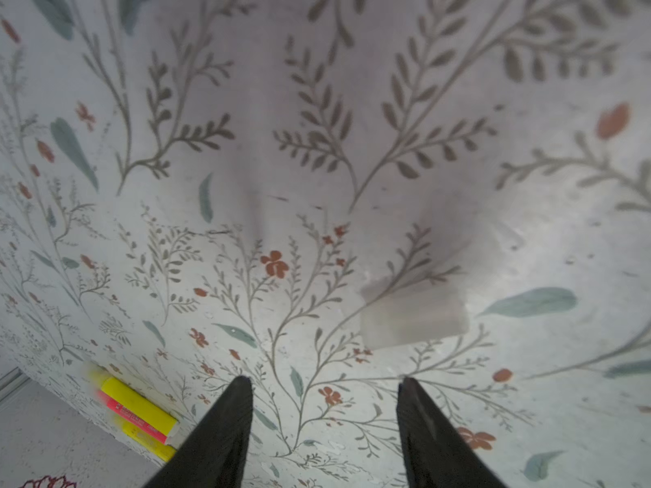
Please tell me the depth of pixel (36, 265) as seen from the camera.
around 233 mm
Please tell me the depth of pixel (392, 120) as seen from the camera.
around 74 mm
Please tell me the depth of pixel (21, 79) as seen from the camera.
around 122 mm
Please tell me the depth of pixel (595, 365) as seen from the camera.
around 90 mm
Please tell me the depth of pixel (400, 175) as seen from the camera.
around 81 mm
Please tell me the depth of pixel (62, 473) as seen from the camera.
around 560 mm
